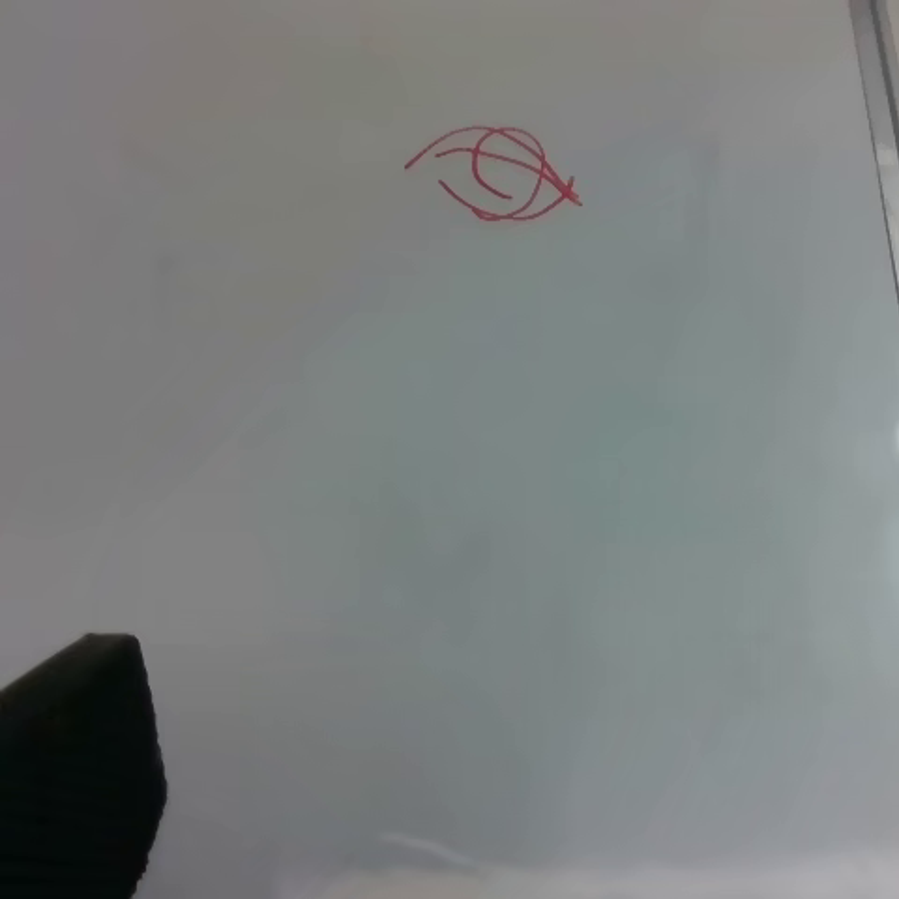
the notes near (497, 173) sideways correction:
5cm left.
depth to the notes near (497, 173):
50cm.
